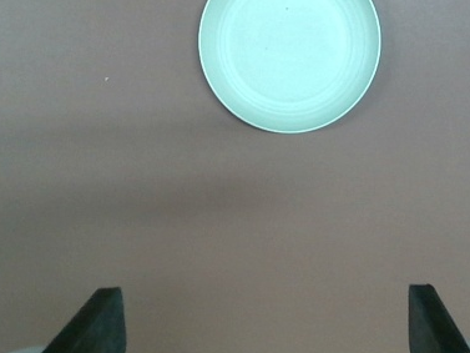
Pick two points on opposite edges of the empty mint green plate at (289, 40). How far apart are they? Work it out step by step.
Physical size ≈ 22.7 cm
Edge pixels: (198, 41), (380, 41)
Size in pixels = 380 - 198 = 182 px
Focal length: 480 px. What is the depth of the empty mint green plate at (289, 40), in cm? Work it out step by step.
Distance = focal length × physical size / size in pixels = 480 × 22.7 / 182 = 59.9 cm
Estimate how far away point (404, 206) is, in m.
0.650
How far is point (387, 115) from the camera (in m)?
0.632
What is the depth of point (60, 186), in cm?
64.2
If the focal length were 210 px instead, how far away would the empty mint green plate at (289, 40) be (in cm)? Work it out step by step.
Distance = focal length × physical size / size in pixels = 210 × 22.7 / 182 = 26.2 cm
